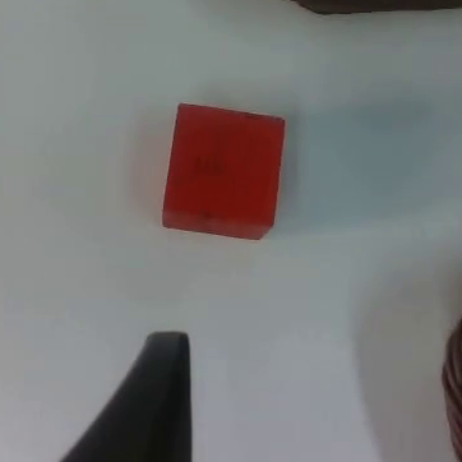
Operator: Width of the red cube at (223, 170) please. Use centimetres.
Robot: Close to 4.8 cm.
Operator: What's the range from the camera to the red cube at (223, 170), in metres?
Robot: 0.338 m or so.
